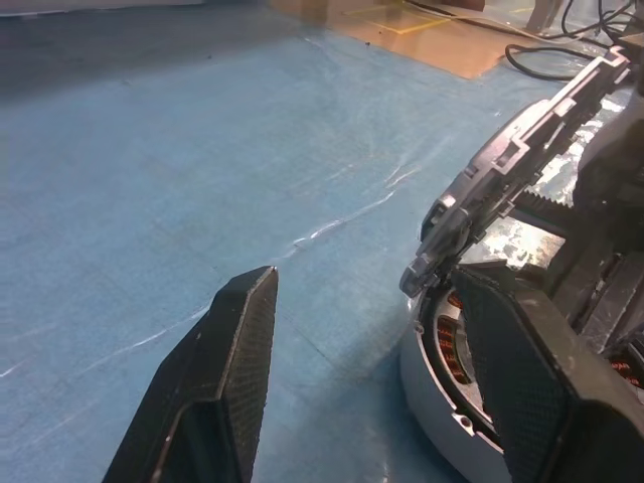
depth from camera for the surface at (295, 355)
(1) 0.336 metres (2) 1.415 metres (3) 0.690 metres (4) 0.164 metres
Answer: (4)
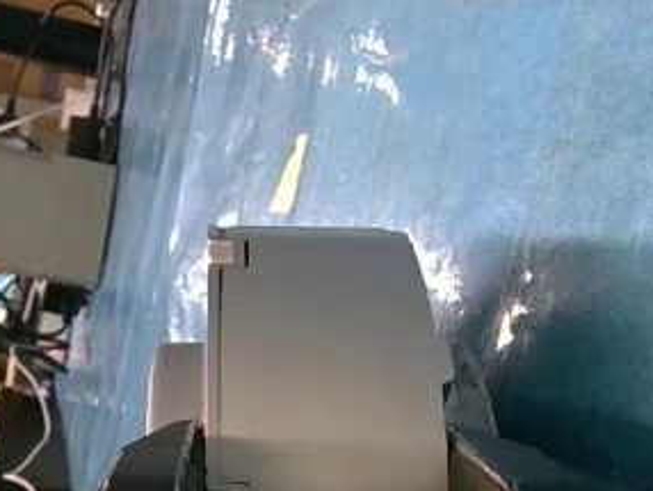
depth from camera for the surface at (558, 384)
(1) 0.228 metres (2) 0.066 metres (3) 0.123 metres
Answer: (3)
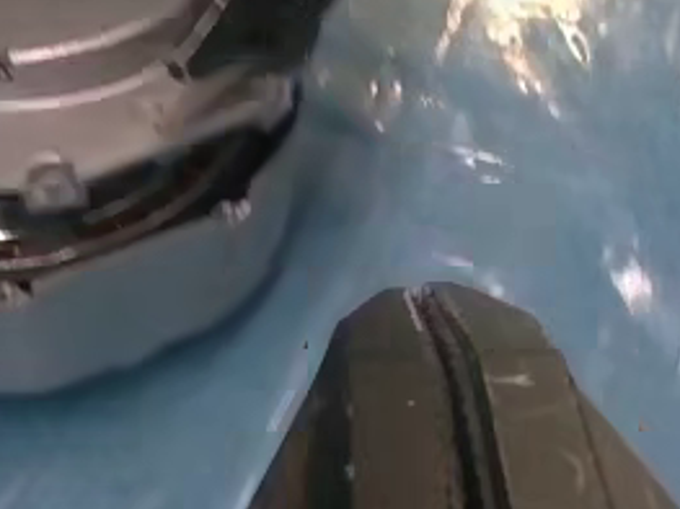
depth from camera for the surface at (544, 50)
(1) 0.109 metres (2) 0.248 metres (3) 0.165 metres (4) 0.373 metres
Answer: (2)
